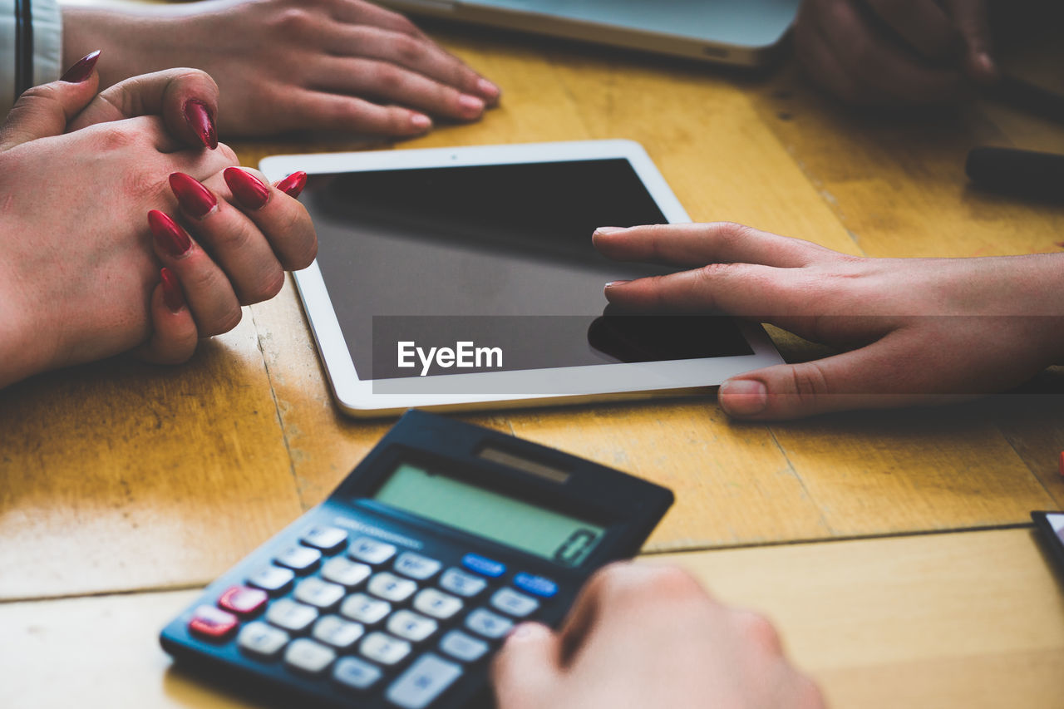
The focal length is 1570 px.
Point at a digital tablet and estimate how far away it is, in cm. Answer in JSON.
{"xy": [494, 281], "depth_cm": 64.1}
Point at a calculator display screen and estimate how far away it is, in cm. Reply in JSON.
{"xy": [490, 514], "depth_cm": 50.7}
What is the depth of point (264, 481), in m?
0.544
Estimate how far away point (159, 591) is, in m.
0.501
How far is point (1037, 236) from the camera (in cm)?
71.5
